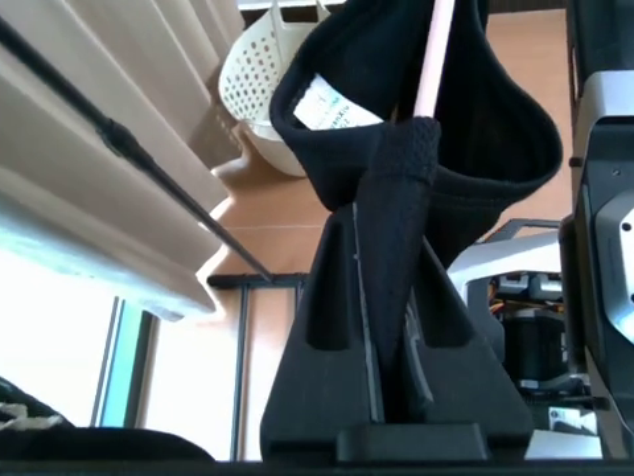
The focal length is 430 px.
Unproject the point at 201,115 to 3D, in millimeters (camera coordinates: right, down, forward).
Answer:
(-317, -337, 1205)

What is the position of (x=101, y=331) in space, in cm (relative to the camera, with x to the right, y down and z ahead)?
(-64.9, 28.2, 132.7)

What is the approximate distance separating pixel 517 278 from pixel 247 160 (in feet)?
3.173

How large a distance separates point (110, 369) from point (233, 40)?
42.34 inches

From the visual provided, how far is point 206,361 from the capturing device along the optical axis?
1323 millimetres

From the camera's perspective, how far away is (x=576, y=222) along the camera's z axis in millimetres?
409

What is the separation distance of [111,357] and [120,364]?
37mm

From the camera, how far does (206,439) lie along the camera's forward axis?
4.073ft

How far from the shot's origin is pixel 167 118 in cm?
106.4

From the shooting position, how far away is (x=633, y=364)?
0.330 meters

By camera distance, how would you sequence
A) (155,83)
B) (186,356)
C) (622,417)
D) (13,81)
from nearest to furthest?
(622,417) → (13,81) → (155,83) → (186,356)

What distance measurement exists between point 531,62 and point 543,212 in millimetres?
561

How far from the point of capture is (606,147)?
0.393m

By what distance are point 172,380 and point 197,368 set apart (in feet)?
0.275

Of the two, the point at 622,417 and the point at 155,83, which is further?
the point at 155,83

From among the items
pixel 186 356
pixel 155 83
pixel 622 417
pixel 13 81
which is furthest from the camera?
pixel 186 356

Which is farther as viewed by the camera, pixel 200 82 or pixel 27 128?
pixel 200 82

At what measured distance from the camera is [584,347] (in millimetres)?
379

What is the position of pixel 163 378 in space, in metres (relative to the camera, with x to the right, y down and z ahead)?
(-0.466, 0.428, 1.329)

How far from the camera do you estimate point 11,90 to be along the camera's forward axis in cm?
60.8

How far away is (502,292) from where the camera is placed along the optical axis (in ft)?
3.445

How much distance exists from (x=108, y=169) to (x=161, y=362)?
73.2 cm

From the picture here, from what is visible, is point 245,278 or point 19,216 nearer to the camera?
point 19,216
